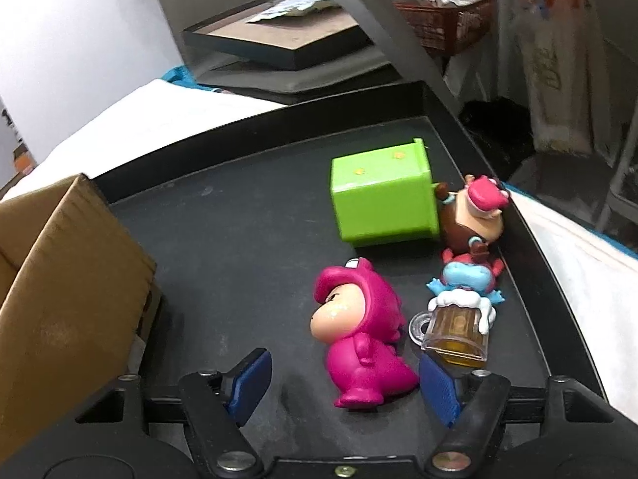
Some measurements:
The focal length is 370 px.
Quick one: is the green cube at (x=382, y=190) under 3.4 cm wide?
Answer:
no
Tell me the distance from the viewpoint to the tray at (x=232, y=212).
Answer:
around 25 cm
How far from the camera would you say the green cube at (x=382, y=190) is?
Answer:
around 17 cm
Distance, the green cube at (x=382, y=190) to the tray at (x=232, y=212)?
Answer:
around 13 cm
